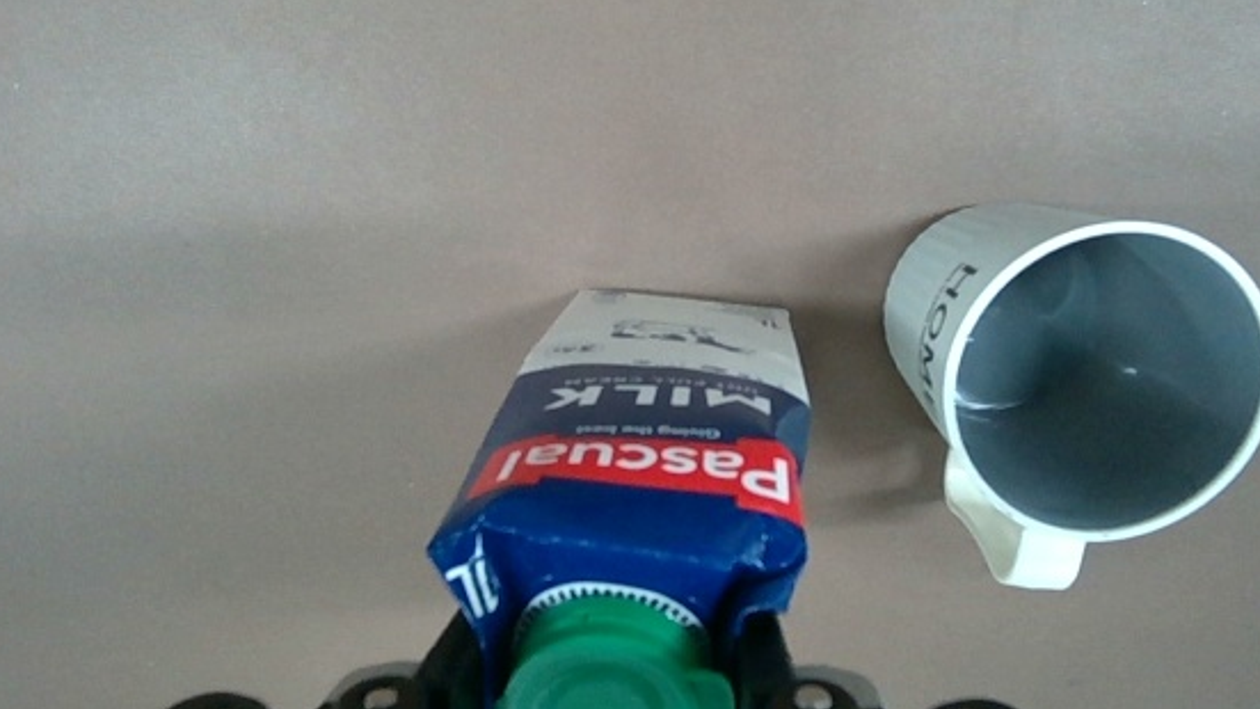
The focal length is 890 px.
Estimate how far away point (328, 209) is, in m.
0.314
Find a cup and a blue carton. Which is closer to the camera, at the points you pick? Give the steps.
Cup: at (1089, 376), depth ≈ 29.8 cm
Blue carton: at (634, 499), depth ≈ 14.5 cm
Compare the depths: 14.5 < 29.8
Answer: blue carton
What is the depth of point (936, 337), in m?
0.236
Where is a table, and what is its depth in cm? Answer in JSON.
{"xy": [392, 44], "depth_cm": 30.1}
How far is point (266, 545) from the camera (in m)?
0.343
